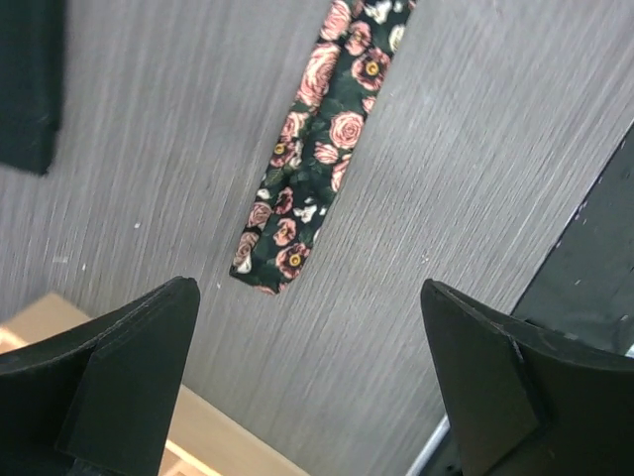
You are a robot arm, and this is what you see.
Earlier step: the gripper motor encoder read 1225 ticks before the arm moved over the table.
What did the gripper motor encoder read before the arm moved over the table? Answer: The gripper motor encoder read 1225 ticks.
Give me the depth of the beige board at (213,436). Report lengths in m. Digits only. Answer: 0.307
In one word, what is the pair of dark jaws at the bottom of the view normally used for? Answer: Gripping
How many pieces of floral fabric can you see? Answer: Just one
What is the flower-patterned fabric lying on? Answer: The flower-patterned fabric is lying on a grey surface.
